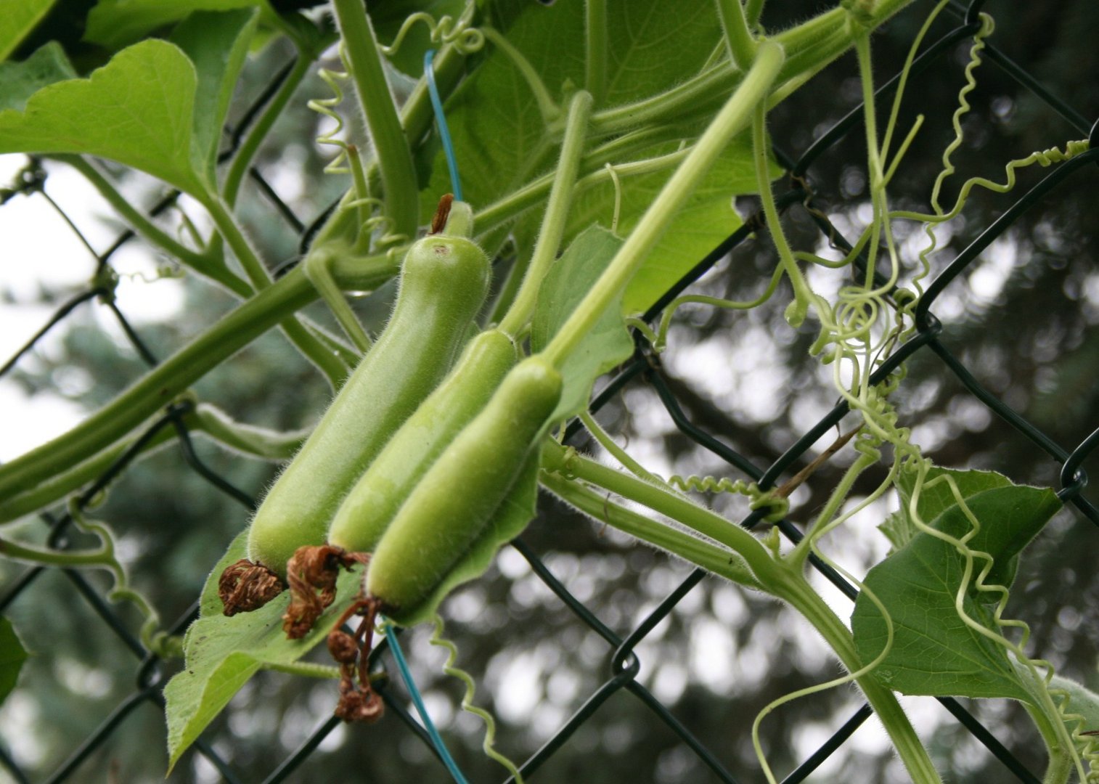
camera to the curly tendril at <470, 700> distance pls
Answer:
It's roughly 50.0cm from the lens.
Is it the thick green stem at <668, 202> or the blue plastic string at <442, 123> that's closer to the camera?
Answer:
Closer: the thick green stem
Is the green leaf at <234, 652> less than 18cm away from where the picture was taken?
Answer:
No.
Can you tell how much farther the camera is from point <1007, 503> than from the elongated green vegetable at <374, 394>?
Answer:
That's about 6.7cm.
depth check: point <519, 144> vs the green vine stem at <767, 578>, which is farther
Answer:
Point <519, 144>.
